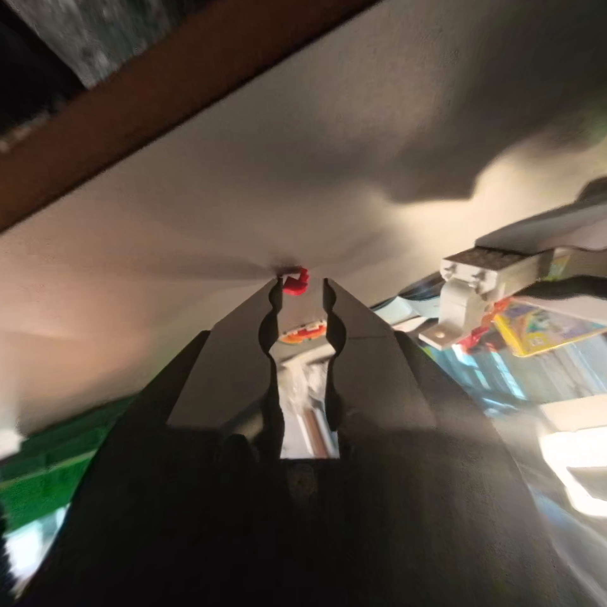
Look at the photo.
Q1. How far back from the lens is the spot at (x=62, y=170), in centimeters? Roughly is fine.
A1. Approximately 6cm

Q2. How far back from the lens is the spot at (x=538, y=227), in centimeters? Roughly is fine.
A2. Approximately 13cm

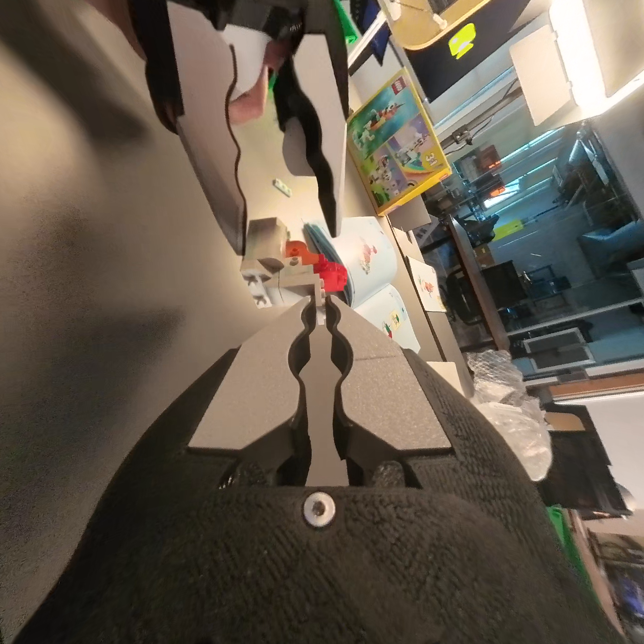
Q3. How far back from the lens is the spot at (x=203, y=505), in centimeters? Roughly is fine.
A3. Approximately 5cm

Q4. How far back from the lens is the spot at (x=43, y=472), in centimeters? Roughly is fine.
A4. Approximately 11cm

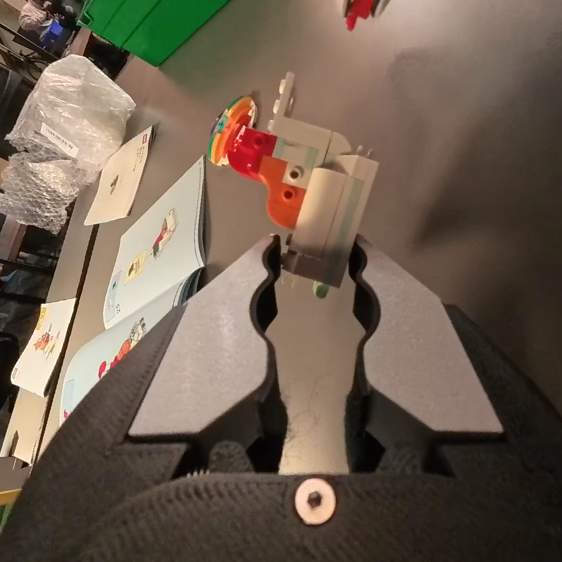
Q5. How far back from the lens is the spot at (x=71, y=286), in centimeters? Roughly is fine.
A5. Approximately 54cm

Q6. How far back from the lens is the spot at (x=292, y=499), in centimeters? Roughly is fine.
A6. Approximately 5cm

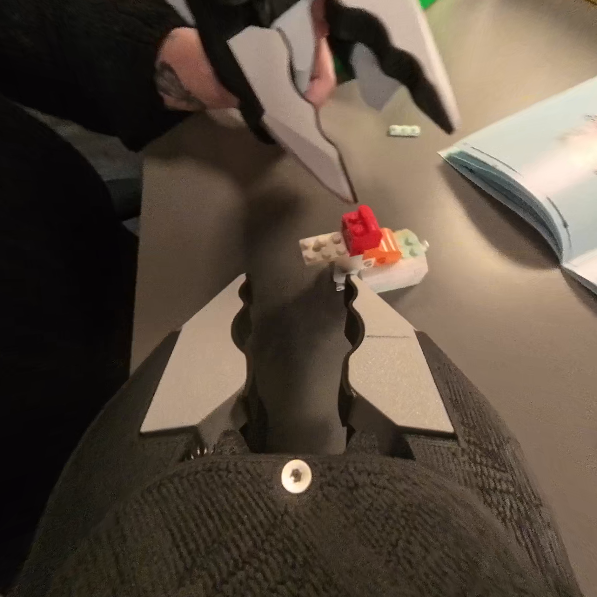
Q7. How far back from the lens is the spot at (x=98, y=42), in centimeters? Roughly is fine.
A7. Approximately 22cm

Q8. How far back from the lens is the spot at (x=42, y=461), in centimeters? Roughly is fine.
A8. Approximately 17cm

